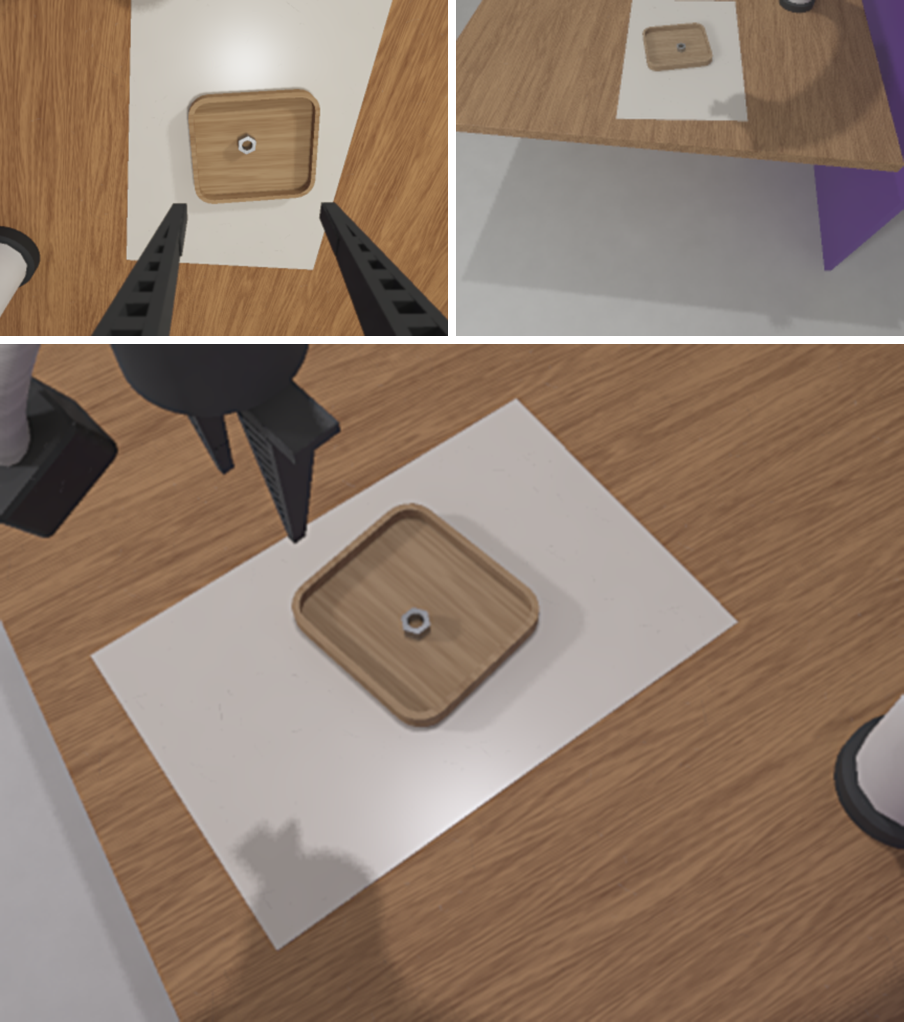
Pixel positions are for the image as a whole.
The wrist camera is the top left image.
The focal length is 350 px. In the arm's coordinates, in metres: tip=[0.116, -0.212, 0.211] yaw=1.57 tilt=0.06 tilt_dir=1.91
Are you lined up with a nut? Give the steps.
Nut: pixel (250, 147)
Spot straight below the gripper: (217, 60)
Error right in the picture ≈ 0.037 m
Error up in the picture ≈ -0.098 m
Picture right, in the arm's axes = (cos(yaw), sin(yaw)) = (cos(1.57), sin(1.57)) = (0.001, 1.000)
Picture up, in the arm's axes = (-sin(yaw), cos(yaw)) = (-1.000, 0.001)
Move = error right * picture right + error up * picture up = 0.037 * (0.001, 1.000) + (-0.098) * (-1.000, 0.001) = (0.098, 0.037) m
Goal = tip + move = (0.116, -0.212) + (0.098, 0.037) = (0.214, -0.175) m
Distance to move = sqrt(0.098^2 + 0.037^2) = 0.105 m
Lined up (within 0.02 m)? 0.105 >= 0.02, so no
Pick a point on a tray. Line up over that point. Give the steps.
Tray: pixel (275, 153)
Spot straight below the gripper: (217, 60)
Error right in the picture ≈ 0.068 m
Error up in the picture ≈ -0.109 m
Picture right, in the arm's axes = (cos(yaw), sin(yaw)) = (cos(1.57), sin(1.57)) = (0.001, 1.000)
Picture up, in the arm's axes = (-sin(yaw), cos(yaw)) = (-1.000, 0.001)
Move = error right * picture right + error up * picture up = 0.068 * (0.001, 1.000) + (-0.109) * (-1.000, 0.001) = (0.109, 0.068) m
Goal = tip + move = (0.116, -0.212) + (0.109, 0.068) = (0.225, -0.144) m
Distance to move = sqrt(0.109^2 + 0.068^2) = 0.128 m
Already lined up (within 0.02 m)? 0.128 >= 0.02, so no
